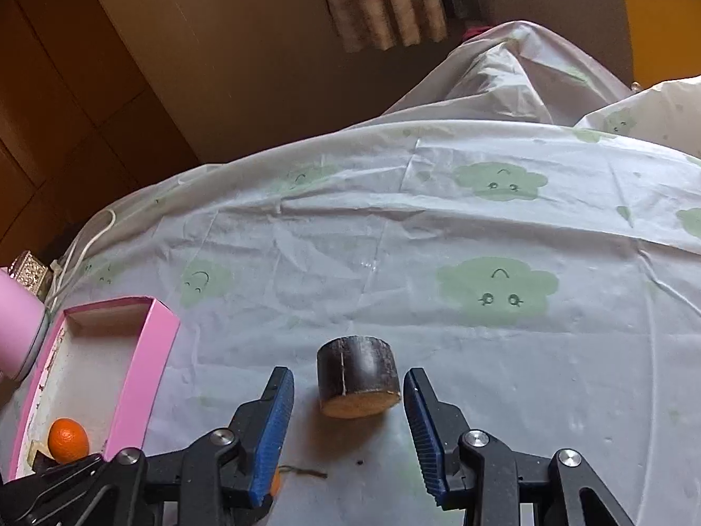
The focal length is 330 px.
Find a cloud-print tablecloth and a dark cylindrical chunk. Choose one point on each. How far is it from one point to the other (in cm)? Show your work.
Cloud-print tablecloth: at (507, 371), depth ≈ 13.4 cm
Dark cylindrical chunk: at (356, 375), depth ≈ 12.5 cm
Gap across the image ≈ 7.1 cm
Depth gap = 13.4 − 12.5 = 0.9 cm
Total distance = √(gap across the image² + depth gap²) = √(7.1² + 0.9²) = 7.2 cm
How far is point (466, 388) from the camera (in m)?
0.14
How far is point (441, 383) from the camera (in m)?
0.14
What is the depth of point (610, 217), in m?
0.15
